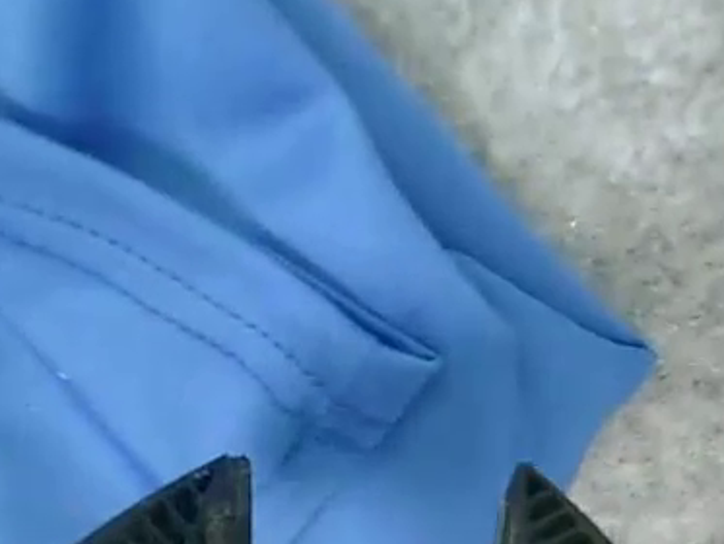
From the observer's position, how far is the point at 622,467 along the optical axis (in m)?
0.174

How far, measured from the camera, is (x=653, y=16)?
0.485 feet

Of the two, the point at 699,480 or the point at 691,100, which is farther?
the point at 699,480

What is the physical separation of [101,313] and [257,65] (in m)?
0.051

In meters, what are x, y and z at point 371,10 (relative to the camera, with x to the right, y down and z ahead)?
(0.001, -0.042, 0.145)

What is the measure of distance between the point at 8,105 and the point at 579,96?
0.093 metres

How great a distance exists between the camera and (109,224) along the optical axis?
0.144 m

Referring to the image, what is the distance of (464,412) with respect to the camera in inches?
6.24

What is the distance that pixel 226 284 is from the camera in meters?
0.148

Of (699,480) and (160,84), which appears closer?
(160,84)

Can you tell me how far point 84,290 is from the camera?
0.492 feet

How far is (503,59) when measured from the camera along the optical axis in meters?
0.148

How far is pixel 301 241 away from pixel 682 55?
0.069 metres

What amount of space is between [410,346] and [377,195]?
27 millimetres

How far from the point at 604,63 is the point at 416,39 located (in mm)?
31

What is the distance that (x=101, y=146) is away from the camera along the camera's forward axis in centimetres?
14.3

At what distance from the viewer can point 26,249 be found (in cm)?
14.7

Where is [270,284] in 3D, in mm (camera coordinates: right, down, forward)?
(-15, 2, 148)

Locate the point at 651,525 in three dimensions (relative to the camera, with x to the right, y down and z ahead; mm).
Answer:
(59, 52, 179)

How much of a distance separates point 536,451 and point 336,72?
7.7 centimetres
